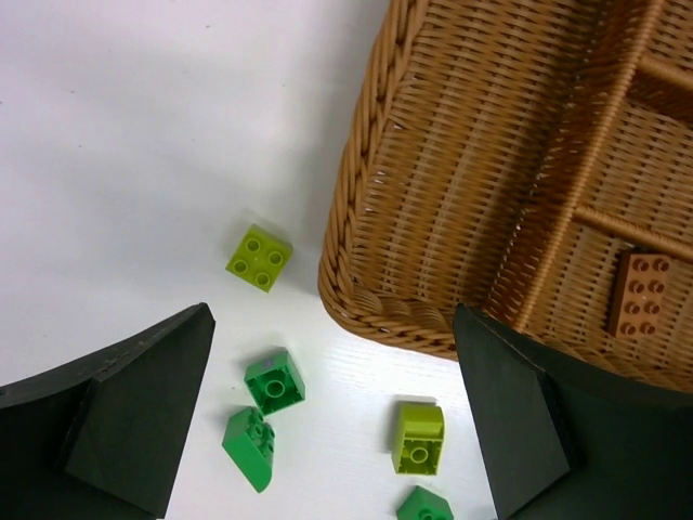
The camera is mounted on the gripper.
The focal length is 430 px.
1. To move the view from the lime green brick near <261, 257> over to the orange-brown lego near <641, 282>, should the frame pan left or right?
right
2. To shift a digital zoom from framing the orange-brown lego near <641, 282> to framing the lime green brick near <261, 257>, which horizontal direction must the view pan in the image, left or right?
left
